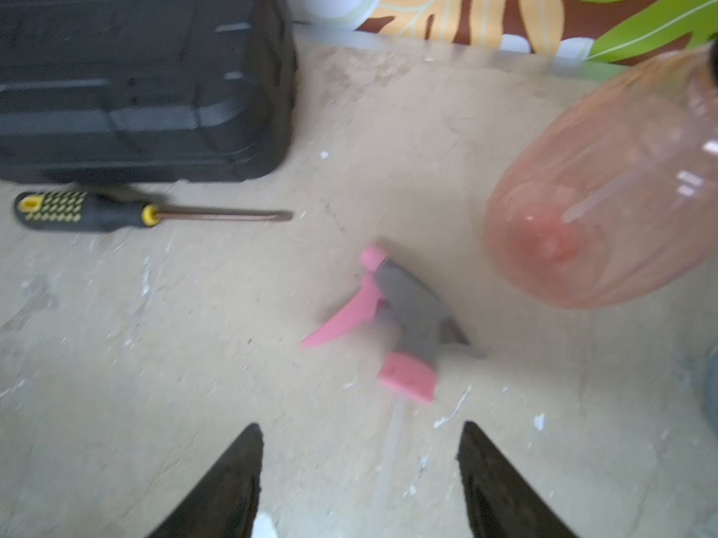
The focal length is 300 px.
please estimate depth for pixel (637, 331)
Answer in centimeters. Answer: 17.7 cm.
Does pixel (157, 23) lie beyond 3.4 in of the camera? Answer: Yes.
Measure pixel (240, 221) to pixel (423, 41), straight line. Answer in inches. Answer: 8.4 in.
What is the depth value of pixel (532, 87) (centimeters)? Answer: 22.5 cm.
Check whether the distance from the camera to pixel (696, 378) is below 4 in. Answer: No.
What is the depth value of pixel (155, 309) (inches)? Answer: 8.2 in.
